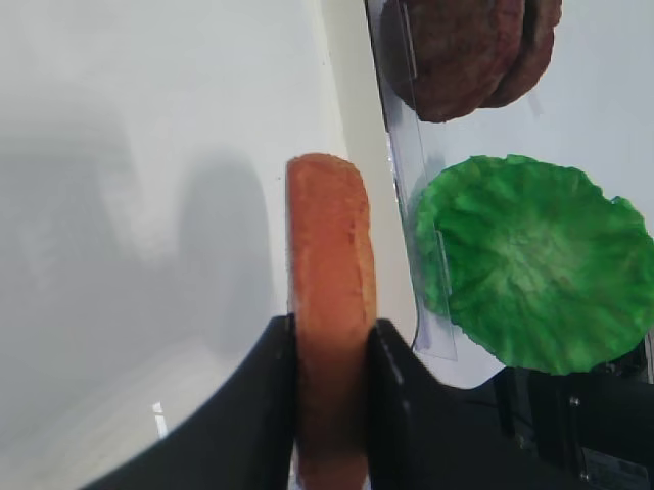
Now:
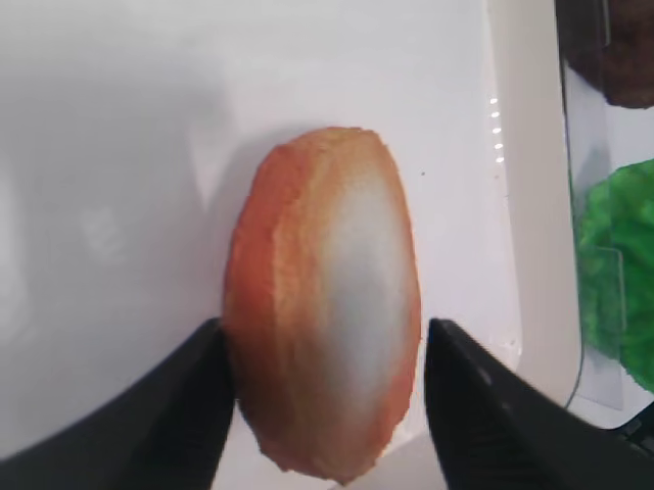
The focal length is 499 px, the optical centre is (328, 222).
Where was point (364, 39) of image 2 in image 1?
[223, 71]
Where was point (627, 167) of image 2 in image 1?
[448, 169]
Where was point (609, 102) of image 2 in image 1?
[420, 119]
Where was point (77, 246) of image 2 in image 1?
out of view
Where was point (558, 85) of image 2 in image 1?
[378, 106]
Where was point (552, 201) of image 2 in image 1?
[384, 193]
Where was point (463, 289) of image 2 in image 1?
hidden
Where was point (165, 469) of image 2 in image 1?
on the gripper
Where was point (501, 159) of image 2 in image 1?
hidden
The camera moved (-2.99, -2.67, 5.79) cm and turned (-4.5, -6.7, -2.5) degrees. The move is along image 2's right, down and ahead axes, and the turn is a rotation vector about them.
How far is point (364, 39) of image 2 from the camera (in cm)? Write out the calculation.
Same point in image 1: (223, 71)
Lens distortion: small
With the camera's turn undone = (223, 71) rotated by (4.5, 6.7, 2.5) degrees = (288, 27)
Parallax in x = 288 − 364 = -76 px
Pixels from centre = 288 − 328 = -40 px
Depth = (focal length × move right − pixels from centre × move ahead) ÷ parallax = (499 × (-2.99) − (-40) × 5.79) ÷ (-76) = (-1492.01 − (-231.6)) ÷ (-76) = -1260.41 ÷ (-76) = 16.6 cm
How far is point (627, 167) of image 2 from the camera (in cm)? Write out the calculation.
Same point in image 1: (448, 169)
Lens distortion: small
With the camera's turn undone = (448, 169) rotated by (4.5, 6.7, 2.5) degrees = (517, 133)
Parallax in x = 517 − 627 = -110 px
Pixels from centre = 517 − 328 = 189 px
Depth = (focal length × move right − pixels from centre × move ahead) ÷ parallax = (499 × (-2.99) − 189 × 5.79) ÷ (-110) = (-1492.01 − 1094.31) ÷ (-110) = -2586.32 ÷ (-110) = 23.5 cm
